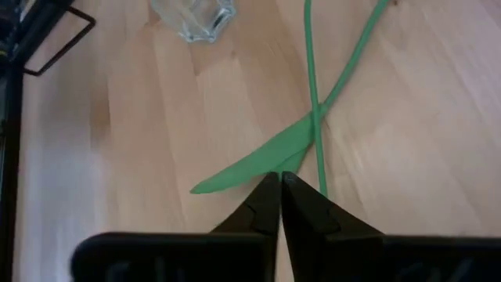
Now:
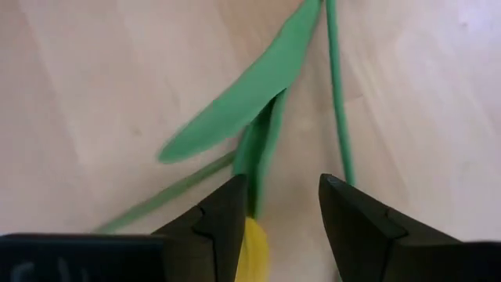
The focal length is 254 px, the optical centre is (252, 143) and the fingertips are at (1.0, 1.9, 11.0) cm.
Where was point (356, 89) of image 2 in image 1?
[343, 169]
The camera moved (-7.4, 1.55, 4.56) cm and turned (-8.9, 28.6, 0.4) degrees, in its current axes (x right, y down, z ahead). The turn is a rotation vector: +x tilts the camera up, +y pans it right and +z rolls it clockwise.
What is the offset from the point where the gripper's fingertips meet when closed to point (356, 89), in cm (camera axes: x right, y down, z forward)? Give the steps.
Same point in image 1: (343, 169)
Lens distortion: small
With the camera's turn undone = (343, 169) rotated by (8.9, -28.6, -0.4) degrees = (212, 128)
Disparity in x = 212 - 356 = -144 px
Pixels from centre = 212 - 252 = -40 px
Depth = (focal length × move right - pixels from centre × move ahead) / disparity = (254 × (-7.4) - (-40) × 4.56) / (-144) = (-1879.6 - (-182.4)) / (-144) = -1697.2 / (-144) = 11.8 cm
Right of the camera = (x - centre x) × depth / focal length = (356 - 252) × 11.8 / 254 = 4.8 cm
Down from the camera = (y - centre y) × depth / focal length = (89 - 143) × 11.8 / 254 = -2.5 cm
Offset = (right, down, depth) - fingertips = (4.8, -2.5, 11.8) - (1.0, 1.9, 11.0) = (3.8, -4.4, 0.8) cm
If I closed now, would that point be between the fingertips? no
